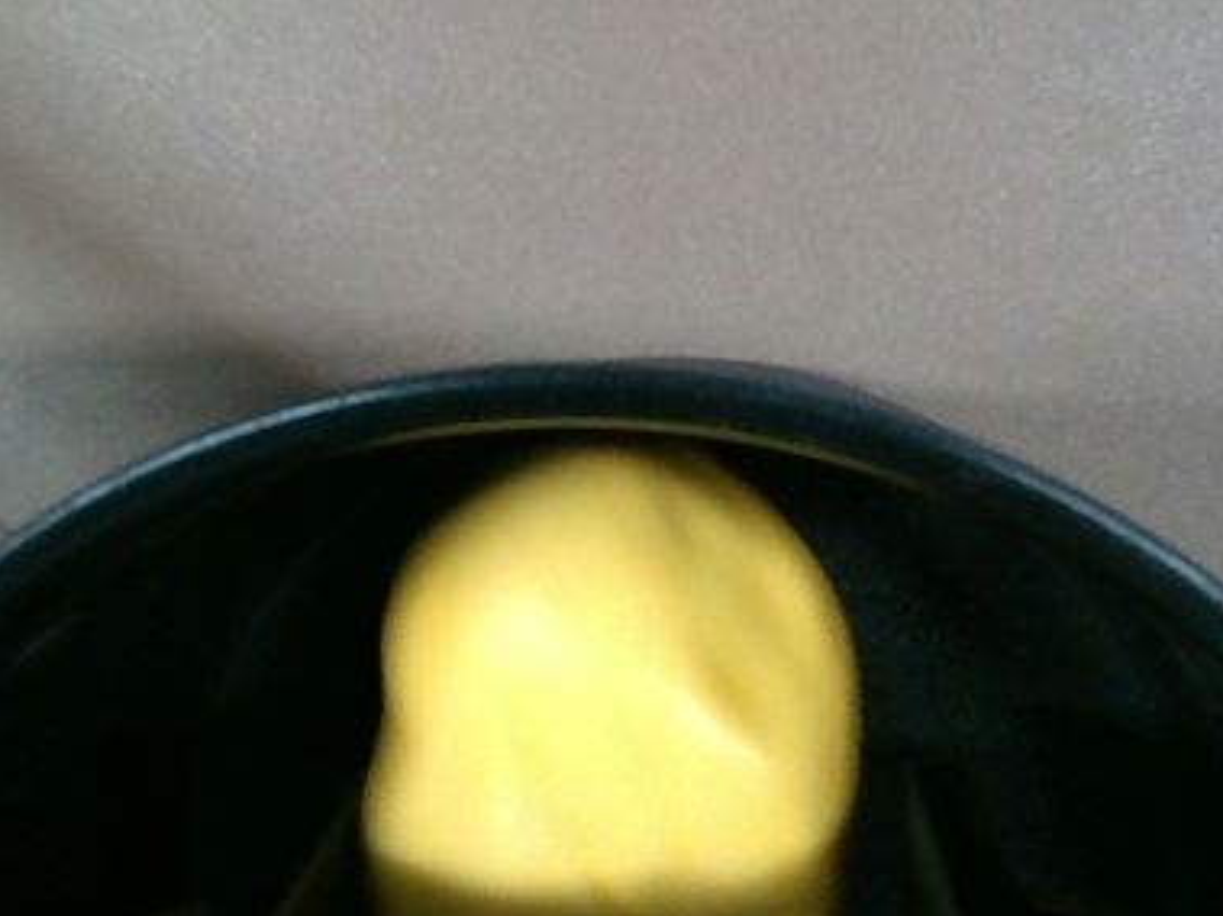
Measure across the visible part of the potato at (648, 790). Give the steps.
Real size ~ 5.6 cm
Opposite edges: (366, 790), (856, 790)
Apparent size = 856 - 366 = 490 px
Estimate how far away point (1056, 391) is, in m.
0.180
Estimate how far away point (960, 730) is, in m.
0.177
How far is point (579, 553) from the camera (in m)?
0.132
